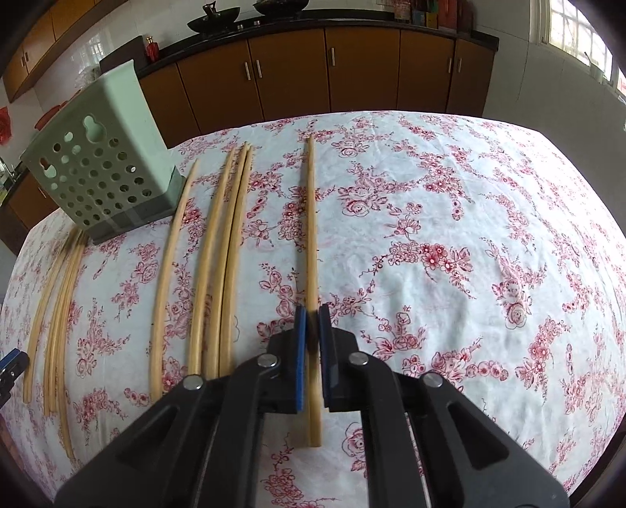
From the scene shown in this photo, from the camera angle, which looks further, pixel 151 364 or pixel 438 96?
pixel 438 96

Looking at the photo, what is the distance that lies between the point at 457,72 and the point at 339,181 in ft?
5.156

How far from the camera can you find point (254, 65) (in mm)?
890

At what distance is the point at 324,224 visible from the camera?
167 mm

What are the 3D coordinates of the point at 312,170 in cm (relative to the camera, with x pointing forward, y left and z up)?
(20.1, 0.0, 7.4)

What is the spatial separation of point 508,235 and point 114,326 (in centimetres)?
31.9

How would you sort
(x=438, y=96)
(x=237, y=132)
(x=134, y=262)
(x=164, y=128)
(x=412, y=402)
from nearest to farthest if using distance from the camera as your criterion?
(x=412, y=402), (x=134, y=262), (x=237, y=132), (x=164, y=128), (x=438, y=96)

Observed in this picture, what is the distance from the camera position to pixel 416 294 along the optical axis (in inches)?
5.14

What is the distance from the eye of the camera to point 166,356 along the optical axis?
11.9 cm

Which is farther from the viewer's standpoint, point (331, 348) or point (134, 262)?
point (134, 262)

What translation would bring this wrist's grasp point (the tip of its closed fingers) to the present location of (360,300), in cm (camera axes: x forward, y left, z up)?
(0.3, -2.6, 1.1)

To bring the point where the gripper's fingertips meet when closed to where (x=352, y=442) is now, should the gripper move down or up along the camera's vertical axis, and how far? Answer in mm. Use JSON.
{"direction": "down", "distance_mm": 54}

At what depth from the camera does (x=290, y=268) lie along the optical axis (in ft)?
0.487

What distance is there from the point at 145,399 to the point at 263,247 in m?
0.132

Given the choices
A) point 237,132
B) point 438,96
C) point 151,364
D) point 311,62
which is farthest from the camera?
point 438,96

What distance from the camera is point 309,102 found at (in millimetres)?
1122

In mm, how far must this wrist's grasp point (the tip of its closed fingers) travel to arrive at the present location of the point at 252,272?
50

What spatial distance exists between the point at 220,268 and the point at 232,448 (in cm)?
11.9

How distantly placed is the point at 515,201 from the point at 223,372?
0.279m

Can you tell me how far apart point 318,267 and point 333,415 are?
8.6 cm

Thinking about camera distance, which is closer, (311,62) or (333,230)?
(333,230)

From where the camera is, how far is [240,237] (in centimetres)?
16.6

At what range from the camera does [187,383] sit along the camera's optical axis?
2.53 inches

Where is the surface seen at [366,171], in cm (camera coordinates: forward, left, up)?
(19.8, -4.7, 7.3)

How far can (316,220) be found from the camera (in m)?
0.169

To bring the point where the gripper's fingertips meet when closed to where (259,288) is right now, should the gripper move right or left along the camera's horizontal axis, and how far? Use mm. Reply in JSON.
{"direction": "left", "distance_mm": 33}

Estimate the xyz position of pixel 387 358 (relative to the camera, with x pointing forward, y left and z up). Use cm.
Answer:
(11.2, -3.9, -5.3)
